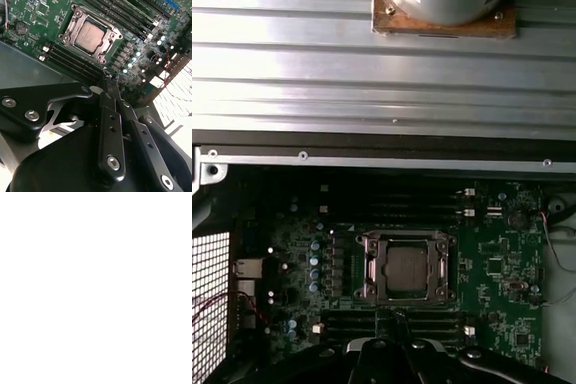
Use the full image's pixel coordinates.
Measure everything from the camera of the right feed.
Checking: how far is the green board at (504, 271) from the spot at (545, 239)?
64 millimetres
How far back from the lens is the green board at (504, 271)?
331 millimetres
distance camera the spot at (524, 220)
329 millimetres
